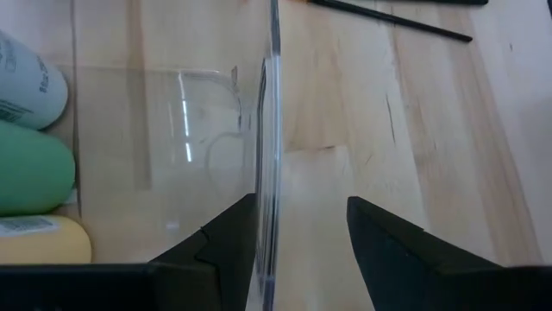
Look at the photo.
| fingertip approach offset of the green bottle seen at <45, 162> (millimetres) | 40 |
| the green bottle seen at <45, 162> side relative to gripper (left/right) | left |
